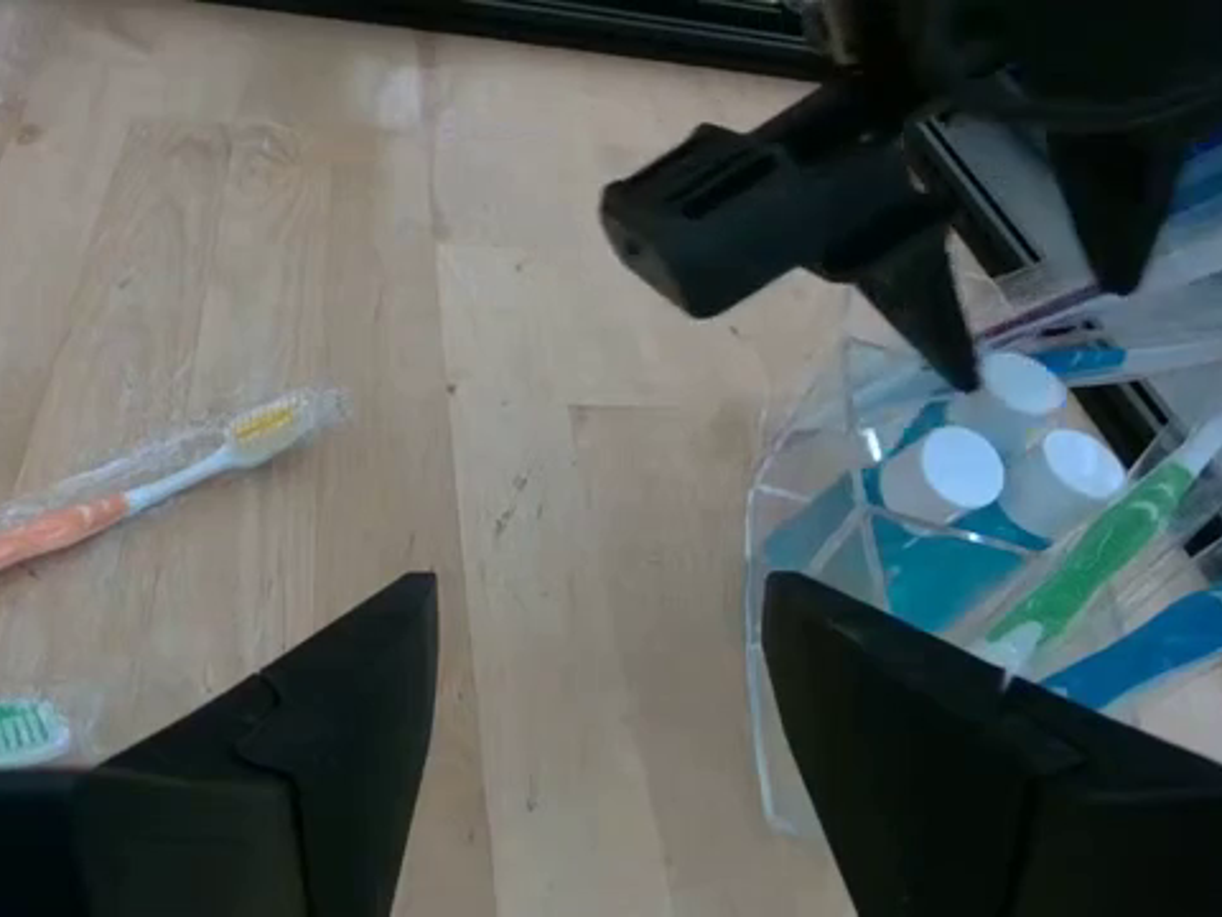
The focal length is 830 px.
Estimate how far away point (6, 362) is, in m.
0.286
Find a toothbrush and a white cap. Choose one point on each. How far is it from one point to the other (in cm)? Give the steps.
Toothbrush: at (1220, 615), depth ≈ 15.9 cm
White cap: at (943, 475), depth ≈ 21.1 cm
Difference in the image plane ≈ 3.8 cm
Depth difference = 21.1 - 15.9 = 5.2 cm
Total distance = √(difference in the image plane² + depth difference²) = √(3.8² + 5.2²) = 6.4 cm
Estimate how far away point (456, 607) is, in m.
0.258
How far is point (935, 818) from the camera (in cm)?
6.9
